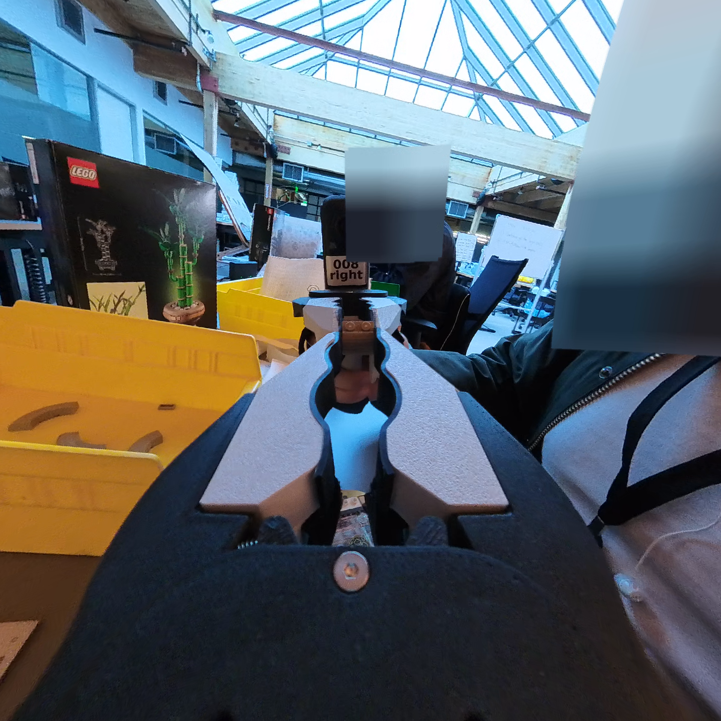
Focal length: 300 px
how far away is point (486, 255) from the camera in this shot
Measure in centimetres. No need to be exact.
368 centimetres
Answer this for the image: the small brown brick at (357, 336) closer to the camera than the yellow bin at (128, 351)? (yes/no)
Yes
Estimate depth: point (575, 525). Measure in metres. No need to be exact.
0.06 metres
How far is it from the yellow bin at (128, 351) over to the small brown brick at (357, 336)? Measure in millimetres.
333 millimetres
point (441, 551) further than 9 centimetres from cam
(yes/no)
No
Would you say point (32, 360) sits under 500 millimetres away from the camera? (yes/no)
Yes
